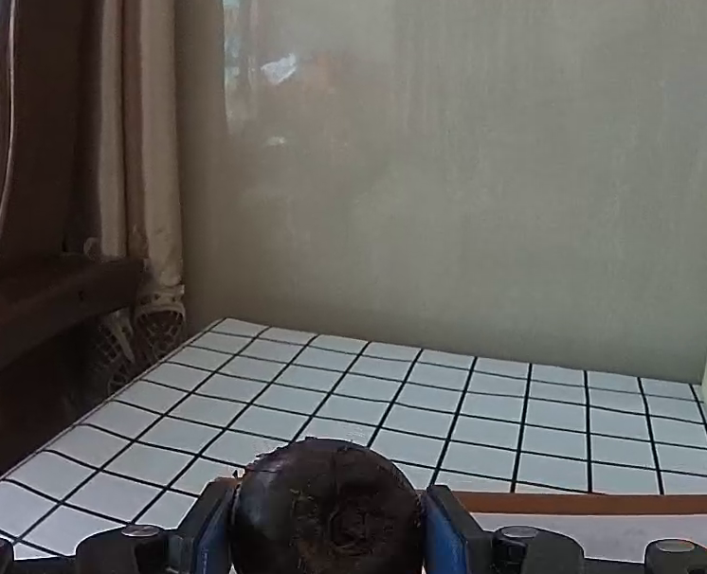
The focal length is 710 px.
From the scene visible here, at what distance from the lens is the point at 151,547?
9.7 centimetres

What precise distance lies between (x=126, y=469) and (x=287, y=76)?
38.9cm

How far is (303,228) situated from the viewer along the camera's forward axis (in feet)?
2.19

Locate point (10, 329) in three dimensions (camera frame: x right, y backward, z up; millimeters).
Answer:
(-242, -461, -28)

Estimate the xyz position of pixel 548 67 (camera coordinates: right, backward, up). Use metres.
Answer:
(0.165, -0.567, 0.187)

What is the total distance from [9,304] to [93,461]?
0.15 meters

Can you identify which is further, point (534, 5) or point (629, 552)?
point (534, 5)

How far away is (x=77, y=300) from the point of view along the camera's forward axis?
0.54 meters

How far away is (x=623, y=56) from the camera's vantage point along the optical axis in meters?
0.55

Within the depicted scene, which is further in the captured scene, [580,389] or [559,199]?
[559,199]

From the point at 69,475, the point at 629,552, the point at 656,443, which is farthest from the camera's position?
the point at 656,443

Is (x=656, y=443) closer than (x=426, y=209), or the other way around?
(x=656, y=443)

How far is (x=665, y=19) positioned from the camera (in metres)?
0.53

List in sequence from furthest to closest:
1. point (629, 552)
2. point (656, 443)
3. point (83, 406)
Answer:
point (83, 406) → point (656, 443) → point (629, 552)

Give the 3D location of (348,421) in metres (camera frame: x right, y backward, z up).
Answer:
(-0.003, -0.482, -0.092)

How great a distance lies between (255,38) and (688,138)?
39.7 centimetres

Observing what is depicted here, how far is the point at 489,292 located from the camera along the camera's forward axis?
24.74 inches

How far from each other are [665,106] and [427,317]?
0.29 metres

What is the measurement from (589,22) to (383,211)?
0.822 feet

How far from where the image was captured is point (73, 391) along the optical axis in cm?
58.6

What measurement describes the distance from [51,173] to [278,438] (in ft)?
1.03

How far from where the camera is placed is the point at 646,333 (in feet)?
1.95

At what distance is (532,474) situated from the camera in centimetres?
42.3
